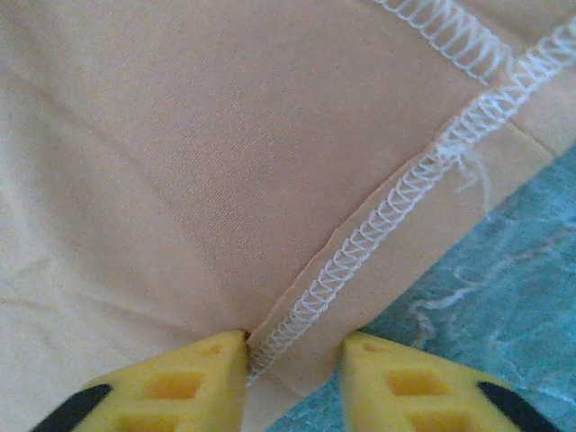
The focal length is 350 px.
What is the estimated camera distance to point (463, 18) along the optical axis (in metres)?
0.066

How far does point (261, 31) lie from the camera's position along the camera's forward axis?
0.069 m

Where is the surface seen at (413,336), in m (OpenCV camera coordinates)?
(0.031, 0.031, 0.089)

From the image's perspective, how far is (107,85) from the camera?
7.6 centimetres

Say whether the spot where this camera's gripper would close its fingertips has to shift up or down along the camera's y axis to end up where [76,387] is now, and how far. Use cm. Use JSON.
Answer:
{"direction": "down", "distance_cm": 1.9}

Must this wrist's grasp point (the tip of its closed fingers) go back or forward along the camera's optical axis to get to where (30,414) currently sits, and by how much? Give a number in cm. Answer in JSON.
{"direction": "forward", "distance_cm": 2.0}

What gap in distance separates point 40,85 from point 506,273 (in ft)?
0.380

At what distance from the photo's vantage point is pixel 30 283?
9.7 cm

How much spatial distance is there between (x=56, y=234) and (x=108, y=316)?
2.6cm

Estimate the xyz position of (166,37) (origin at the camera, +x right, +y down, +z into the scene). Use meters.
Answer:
(-0.026, -0.036, 0.072)

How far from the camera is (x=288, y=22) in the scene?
0.069 metres

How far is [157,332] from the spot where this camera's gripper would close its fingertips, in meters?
0.037

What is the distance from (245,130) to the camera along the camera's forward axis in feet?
0.249

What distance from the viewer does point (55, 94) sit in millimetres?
79

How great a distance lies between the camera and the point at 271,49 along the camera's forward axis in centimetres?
7.0

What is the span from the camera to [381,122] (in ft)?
0.241

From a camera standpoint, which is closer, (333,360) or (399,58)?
(399,58)

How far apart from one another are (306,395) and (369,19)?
0.301 feet

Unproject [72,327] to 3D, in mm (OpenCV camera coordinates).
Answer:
(-62, 32, 99)

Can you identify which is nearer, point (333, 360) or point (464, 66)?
point (464, 66)

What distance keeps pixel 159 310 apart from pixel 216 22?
7.1cm

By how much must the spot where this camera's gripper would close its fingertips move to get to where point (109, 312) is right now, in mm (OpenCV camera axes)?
(-50, -8, 2)
